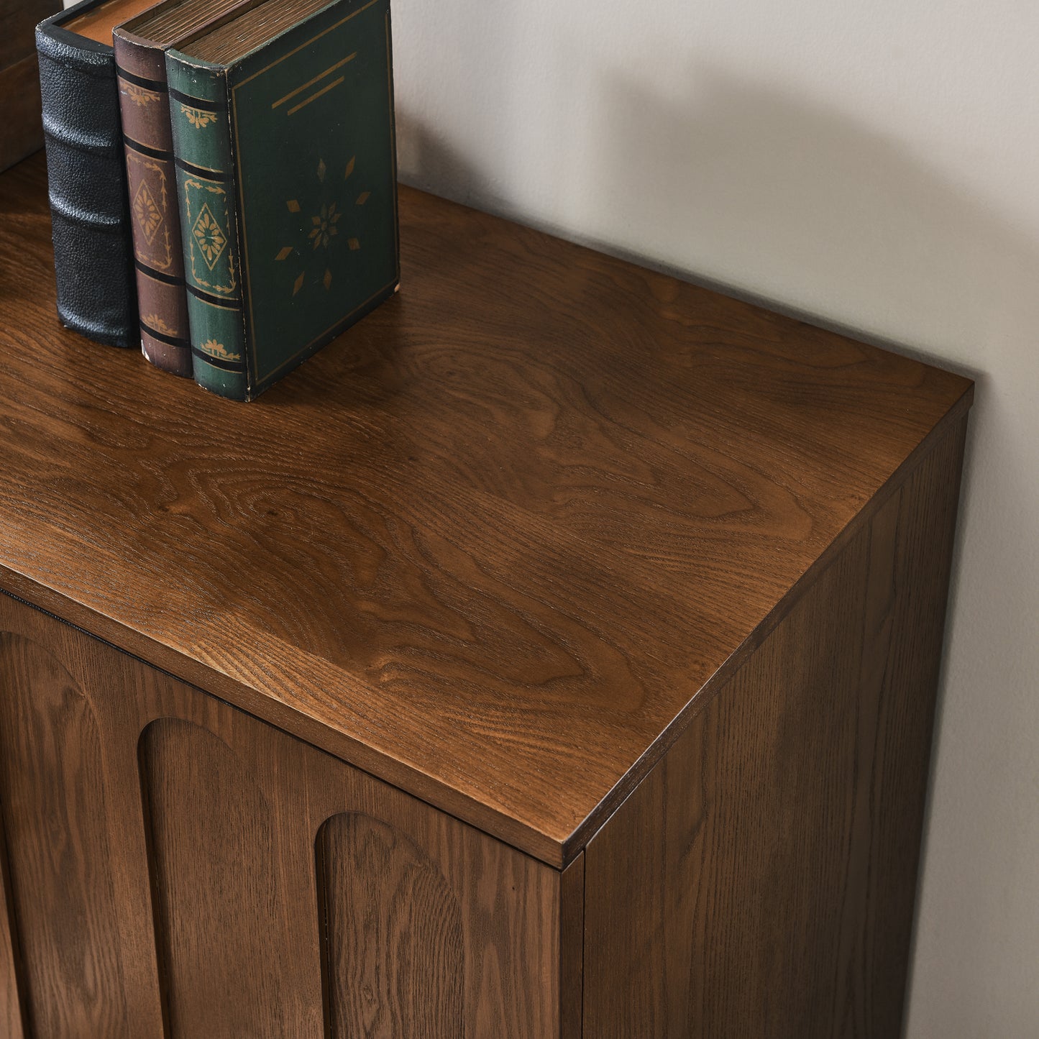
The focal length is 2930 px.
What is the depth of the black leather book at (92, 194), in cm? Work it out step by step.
Edges: (72, 8), (101, 342)
True size ≈ 23.5 cm
Size in pixels = √((101 − 72)² + (342 − 8)²) = 335 px
Distance from the camera = focal length × true size / size in pixels = 2930 × 23.5 / 335 = 205.5 cm
